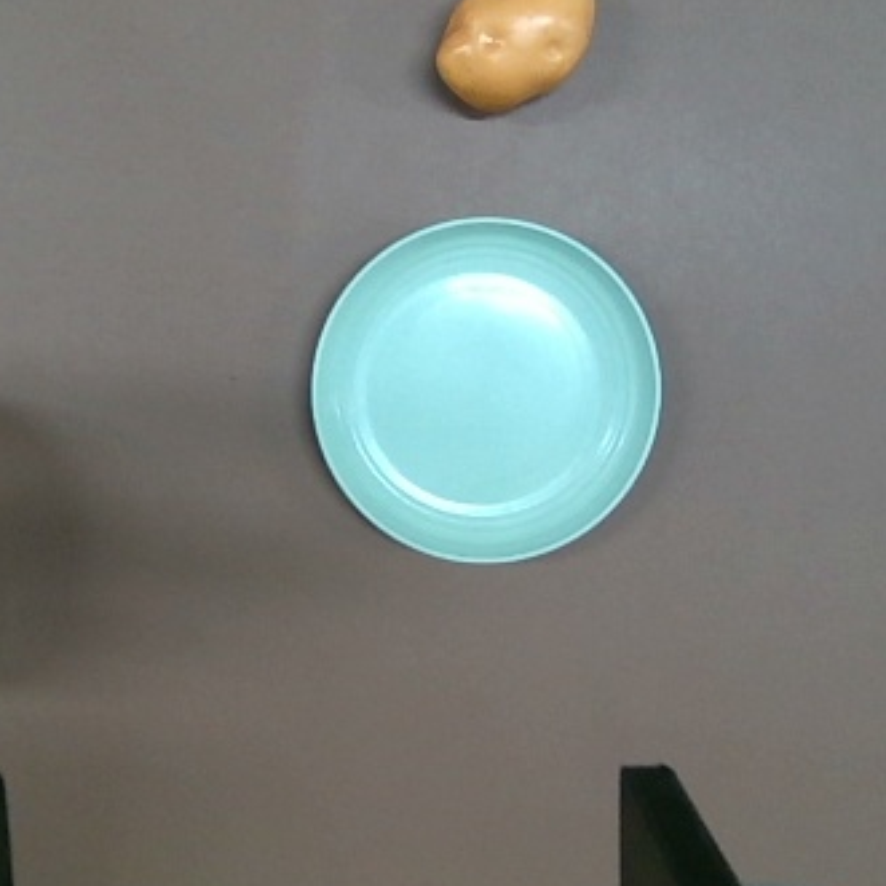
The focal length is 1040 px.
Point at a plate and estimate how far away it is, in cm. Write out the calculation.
Location: (488, 368)
Edges: (409, 545), (563, 236)
Span in the image = sqrt((563 - 409)**2 + (545 - 236)**2) = 345 px
Physical span ~ 19.9 cm
Distance = focal length * physical span / span in the image = 1040 * 19.9 / 345 = 60.0 cm
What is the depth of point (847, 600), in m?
0.620
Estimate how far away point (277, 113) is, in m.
0.596
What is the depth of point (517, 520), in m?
0.611
